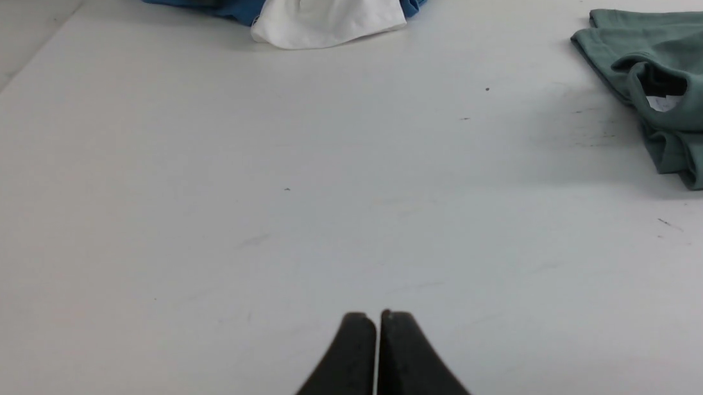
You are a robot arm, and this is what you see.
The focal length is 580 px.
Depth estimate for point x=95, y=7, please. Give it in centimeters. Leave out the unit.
68.0

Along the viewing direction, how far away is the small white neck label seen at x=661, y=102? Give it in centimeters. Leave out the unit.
34.1

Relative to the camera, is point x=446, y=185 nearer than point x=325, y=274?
No

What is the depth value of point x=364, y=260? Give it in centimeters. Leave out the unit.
31.9

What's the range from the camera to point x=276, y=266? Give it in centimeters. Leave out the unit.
32.2

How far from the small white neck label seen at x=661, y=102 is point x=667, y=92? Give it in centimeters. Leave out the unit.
1.1

